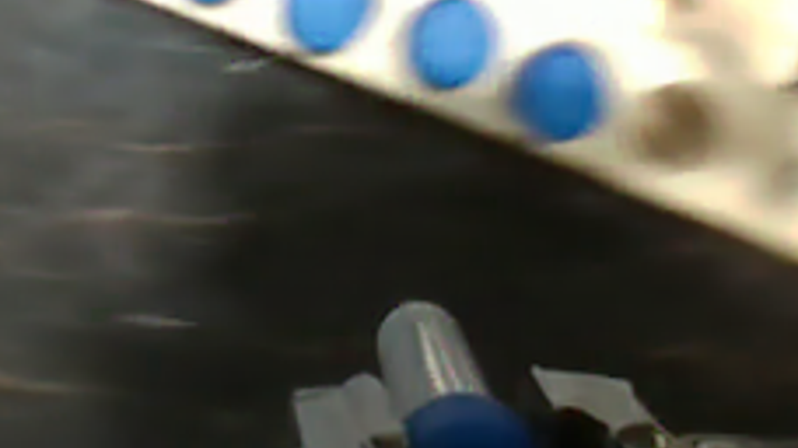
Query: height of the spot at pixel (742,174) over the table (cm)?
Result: 8.8 cm
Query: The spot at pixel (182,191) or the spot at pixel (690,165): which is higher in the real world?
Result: the spot at pixel (690,165)
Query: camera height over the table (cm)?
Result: 45.5 cm
